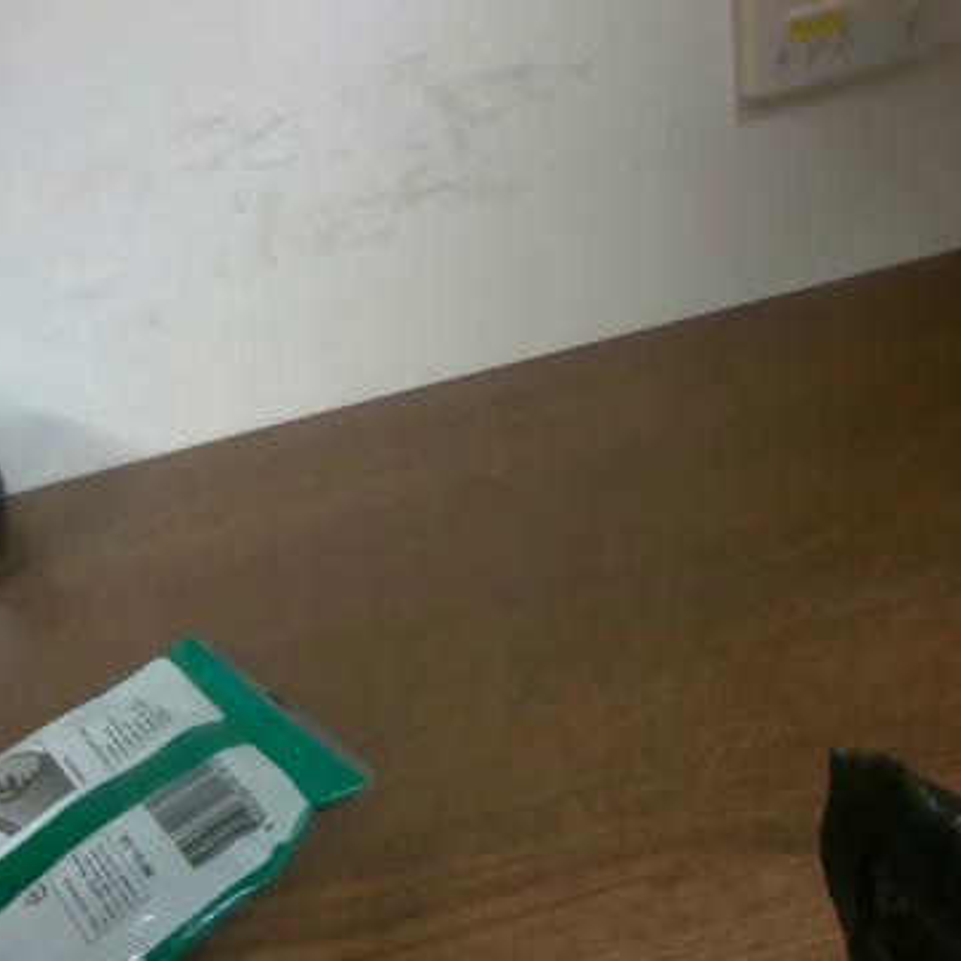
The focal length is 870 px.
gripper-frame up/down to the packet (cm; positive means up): -16.7
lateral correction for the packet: left
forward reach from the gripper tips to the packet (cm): 16.1
